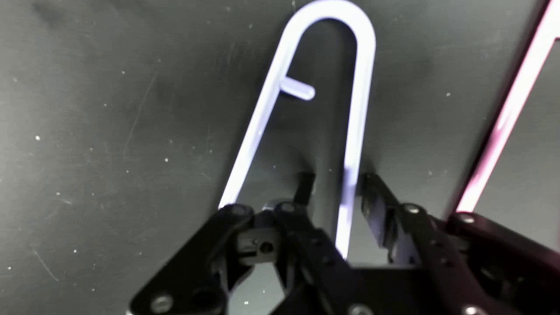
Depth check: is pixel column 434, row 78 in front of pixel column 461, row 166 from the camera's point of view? yes
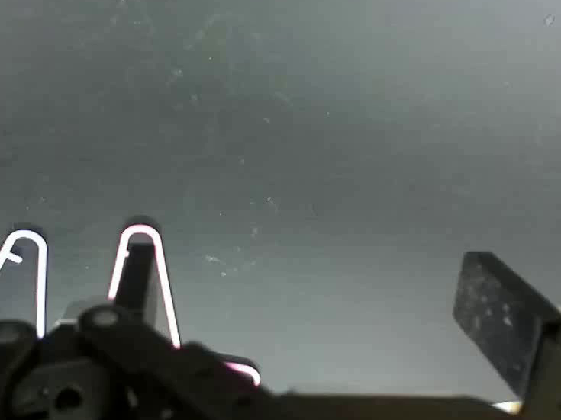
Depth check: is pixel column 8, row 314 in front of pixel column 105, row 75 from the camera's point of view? no
